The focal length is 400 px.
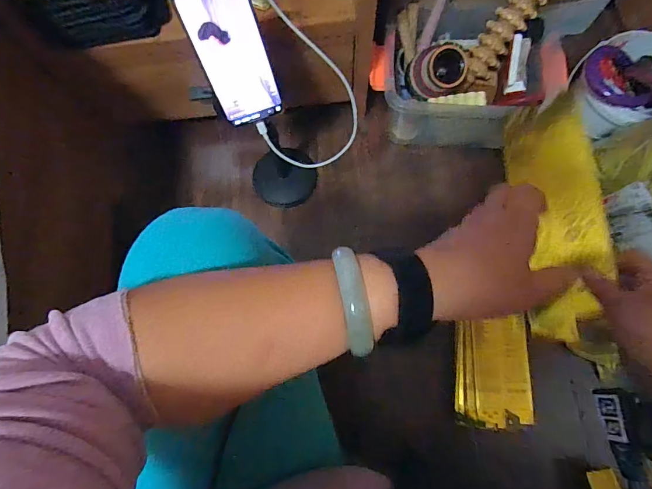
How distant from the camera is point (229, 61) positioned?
461 millimetres

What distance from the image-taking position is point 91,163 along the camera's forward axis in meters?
0.61

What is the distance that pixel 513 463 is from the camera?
0.62 meters

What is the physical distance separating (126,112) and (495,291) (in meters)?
0.65

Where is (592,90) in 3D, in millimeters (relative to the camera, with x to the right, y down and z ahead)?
(432, -249, 637)

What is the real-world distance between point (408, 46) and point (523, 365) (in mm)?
545

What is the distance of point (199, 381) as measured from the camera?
211 mm

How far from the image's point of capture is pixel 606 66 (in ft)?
2.04

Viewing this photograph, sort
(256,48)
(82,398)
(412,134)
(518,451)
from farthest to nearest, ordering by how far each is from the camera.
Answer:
(412,134) → (518,451) → (256,48) → (82,398)

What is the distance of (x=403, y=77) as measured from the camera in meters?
0.69

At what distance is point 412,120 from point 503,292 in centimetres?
54.2

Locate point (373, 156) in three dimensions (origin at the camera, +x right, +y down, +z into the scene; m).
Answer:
(0.090, -0.167, 0.750)

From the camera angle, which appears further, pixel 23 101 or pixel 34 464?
pixel 23 101

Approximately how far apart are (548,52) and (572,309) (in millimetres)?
462

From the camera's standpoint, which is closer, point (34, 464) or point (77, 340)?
point (34, 464)

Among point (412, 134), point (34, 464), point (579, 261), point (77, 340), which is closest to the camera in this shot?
point (34, 464)

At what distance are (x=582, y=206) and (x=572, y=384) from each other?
32.3 cm

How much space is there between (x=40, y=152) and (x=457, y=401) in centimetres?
69.9

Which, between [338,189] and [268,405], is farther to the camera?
[338,189]

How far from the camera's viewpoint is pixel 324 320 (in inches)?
8.97

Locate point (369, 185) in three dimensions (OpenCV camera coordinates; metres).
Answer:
(0.082, -0.110, 0.745)

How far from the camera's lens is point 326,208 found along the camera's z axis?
738mm

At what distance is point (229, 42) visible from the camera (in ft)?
1.47
